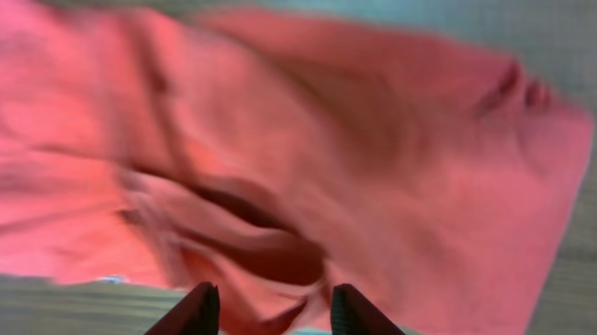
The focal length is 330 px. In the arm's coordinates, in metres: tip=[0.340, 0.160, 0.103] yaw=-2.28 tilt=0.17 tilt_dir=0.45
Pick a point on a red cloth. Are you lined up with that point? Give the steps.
Red cloth: at (320, 152)
Where the gripper would land: (302, 177)
Gap right in the image ~ 0.010 m
Gap up in the image ~ 0.015 m
Image right, in the arm's axes = (cos(yaw), sin(yaw)) = (cos(-2.28), sin(-2.28)) = (-0.651, -0.759)
Image up, in the arm's axes = (-sin(yaw), cos(yaw)) = (0.759, -0.651)
Move = gap right * image right + gap up * image up = 0.010 * (-0.651, -0.759) + 0.015 * (0.759, -0.651) = (0.005, -0.017) m
Goal = tip + move = (0.340, 0.160) + (0.005, -0.017) = (0.345, 0.143) m
Length of the move = sqrt(0.005**2 + (-0.017)**2) = 0.018 m
Lined up (within 0.02 m)? 0.018 < 0.02, so yes
